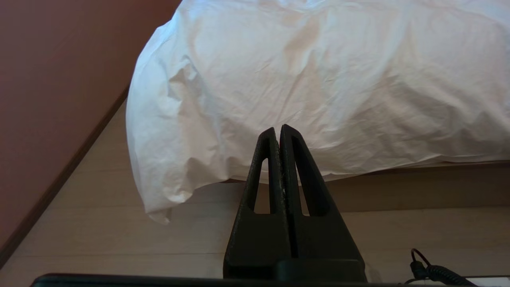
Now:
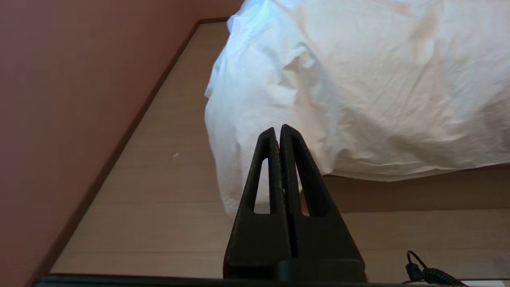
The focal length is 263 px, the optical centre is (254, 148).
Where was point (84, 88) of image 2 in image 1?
[39, 97]
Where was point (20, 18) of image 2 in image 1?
out of view
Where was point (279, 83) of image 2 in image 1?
[168, 94]
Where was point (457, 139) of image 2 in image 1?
[336, 146]
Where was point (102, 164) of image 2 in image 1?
[61, 169]
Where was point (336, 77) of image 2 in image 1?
[215, 88]
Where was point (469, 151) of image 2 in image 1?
[355, 157]
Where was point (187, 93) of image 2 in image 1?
hidden
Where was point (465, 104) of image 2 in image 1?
[338, 112]
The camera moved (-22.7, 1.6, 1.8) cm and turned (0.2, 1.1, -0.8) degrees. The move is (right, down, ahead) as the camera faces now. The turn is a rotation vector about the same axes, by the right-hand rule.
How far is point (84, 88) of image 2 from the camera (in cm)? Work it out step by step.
Match in image 1: (39, 97)
Lens distortion: small
Without the rotation = (39, 97) rotated by (-0.2, -1.1, 0.8) degrees = (31, 94)
Parallax in x = 31 - 84 = -53 px
Pixels from centre = 31 - 254 = -223 px
Depth = (focal length · move right - pixels from centre · move ahead) / parallax = (263 · (-22.7) - (-223) · 1.8) / (-53) = (-5970.1 - (-401.4)) / (-53) = -5568.7 / (-53) = 105.1 cm
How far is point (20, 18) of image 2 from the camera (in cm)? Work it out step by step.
Match in image 1: out of view, so can't triangulate
Depth ≈ 81.0 cm
